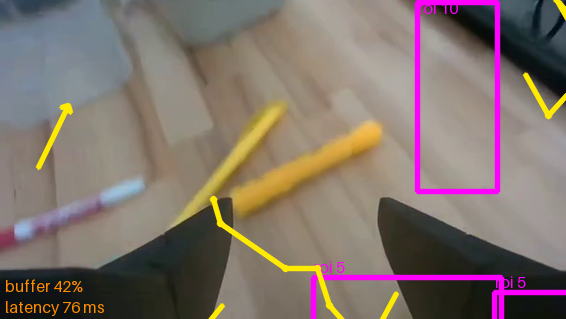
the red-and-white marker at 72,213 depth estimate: 207 mm.
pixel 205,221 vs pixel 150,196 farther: Pixel 150,196.
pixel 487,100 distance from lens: 230 mm.
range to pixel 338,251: 183 mm.
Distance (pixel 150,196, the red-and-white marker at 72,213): 56 mm.
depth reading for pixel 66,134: 253 mm.
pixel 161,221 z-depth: 204 mm.
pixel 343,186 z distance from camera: 205 mm.
